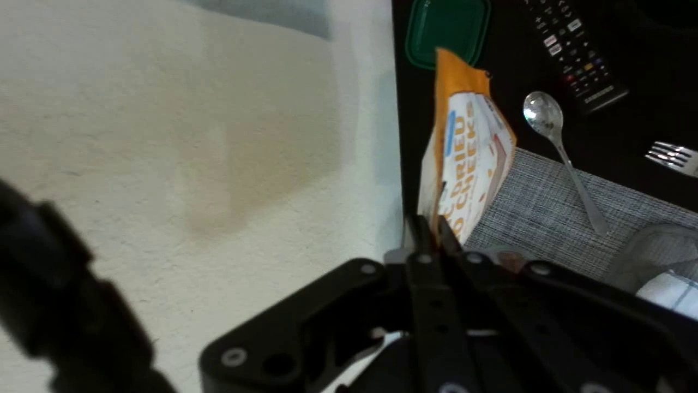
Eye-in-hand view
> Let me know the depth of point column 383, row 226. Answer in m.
Point column 383, row 226 sits about 0.508 m away.
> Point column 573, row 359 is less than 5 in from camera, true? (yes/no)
yes
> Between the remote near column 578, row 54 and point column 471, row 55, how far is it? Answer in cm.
Somewhere around 10.7 cm.
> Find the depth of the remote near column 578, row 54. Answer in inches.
15.9 in from the camera.
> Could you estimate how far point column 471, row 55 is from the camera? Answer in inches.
Maybe 17.8 in.
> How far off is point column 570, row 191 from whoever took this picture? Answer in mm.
Somewhere near 437 mm.
